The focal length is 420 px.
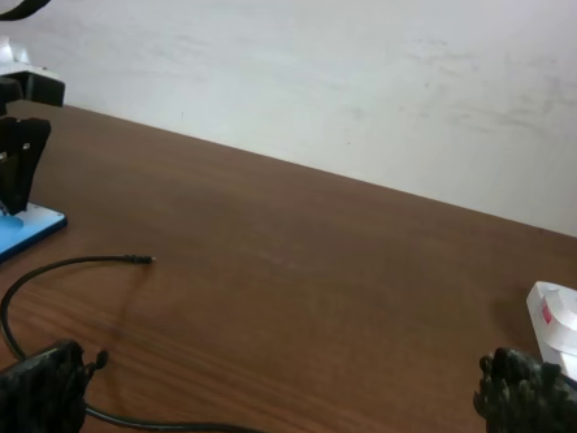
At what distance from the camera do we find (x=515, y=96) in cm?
51.7

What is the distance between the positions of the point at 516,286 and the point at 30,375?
479 mm

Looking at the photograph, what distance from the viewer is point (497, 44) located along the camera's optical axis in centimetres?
49.7

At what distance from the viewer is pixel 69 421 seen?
0.090m

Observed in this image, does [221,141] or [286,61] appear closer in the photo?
[286,61]

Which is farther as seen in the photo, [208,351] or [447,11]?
[447,11]

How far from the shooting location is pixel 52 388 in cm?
8.3

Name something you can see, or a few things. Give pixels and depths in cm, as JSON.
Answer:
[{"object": "pale wall", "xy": [333, 55], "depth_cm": 55.9}, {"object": "charger", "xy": [4, 307], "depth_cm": 31.7}]

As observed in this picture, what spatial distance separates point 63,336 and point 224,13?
461 mm

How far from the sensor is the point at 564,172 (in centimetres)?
53.9

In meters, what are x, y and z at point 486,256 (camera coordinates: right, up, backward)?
(0.234, -0.048, -0.498)

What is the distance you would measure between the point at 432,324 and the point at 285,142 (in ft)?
1.168

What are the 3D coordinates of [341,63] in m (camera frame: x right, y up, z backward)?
(0.070, 0.206, -0.561)

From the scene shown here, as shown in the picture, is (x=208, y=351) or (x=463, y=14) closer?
(x=208, y=351)

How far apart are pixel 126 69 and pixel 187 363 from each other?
1.699 feet

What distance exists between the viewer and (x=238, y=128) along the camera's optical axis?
25.44 inches

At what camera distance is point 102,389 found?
27.3cm

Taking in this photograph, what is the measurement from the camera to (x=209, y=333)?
32.8 centimetres
